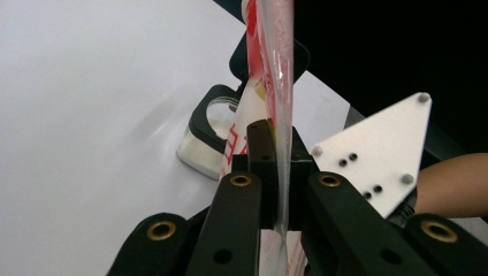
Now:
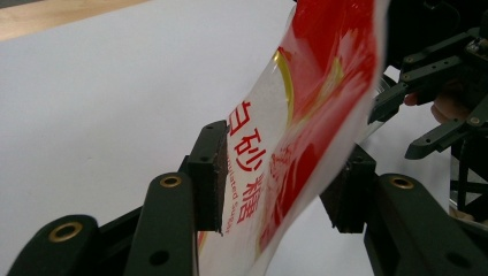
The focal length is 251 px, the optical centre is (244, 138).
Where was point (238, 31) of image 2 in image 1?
[116, 38]
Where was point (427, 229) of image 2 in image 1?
on the gripper
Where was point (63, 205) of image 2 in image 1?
out of view
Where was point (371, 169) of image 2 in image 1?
on the gripper
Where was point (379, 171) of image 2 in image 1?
hidden
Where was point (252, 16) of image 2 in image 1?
[138, 15]
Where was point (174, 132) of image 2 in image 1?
[6, 187]
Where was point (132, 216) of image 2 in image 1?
on the gripper
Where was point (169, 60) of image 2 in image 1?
[11, 88]
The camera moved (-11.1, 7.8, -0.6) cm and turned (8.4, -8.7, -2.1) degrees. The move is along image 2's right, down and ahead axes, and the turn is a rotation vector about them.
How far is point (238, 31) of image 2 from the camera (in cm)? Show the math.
Match in image 1: (116, 38)
Lens distortion: small
Corrected for the turn = (116, 38) rotated by (-8.4, 8.7, 2.1) degrees = (168, 80)
Parallax in x = 168 - 238 = -70 px
Pixels from centre = 168 - 244 = -76 px
Depth = (focal length · move right - pixels from centre · move ahead) / parallax = (251 · (-11.1) - (-76) · (-0.6)) / (-70) = (-2786.1 - 45.6) / (-70) = -2831.7 / (-70) = 40.5 cm
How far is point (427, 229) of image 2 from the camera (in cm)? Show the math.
Match in image 1: it moves with the camera, so can't triangulate
Estimated depth ≈ 5.5 cm
